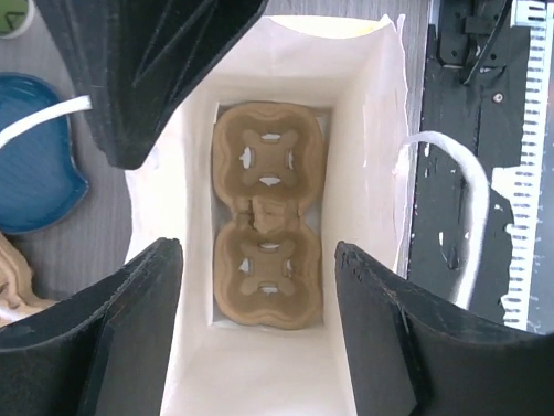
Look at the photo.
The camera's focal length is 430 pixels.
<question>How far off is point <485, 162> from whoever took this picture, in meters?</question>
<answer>0.452m.</answer>
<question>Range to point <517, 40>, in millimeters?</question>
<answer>That's 448mm.</answer>
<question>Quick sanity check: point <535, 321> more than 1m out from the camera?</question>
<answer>Nope</answer>
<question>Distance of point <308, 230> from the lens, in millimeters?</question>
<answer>Roughly 419mm.</answer>
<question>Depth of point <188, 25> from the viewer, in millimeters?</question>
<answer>Close to 131mm.</answer>
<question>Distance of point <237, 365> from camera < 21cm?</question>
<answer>Nope</answer>
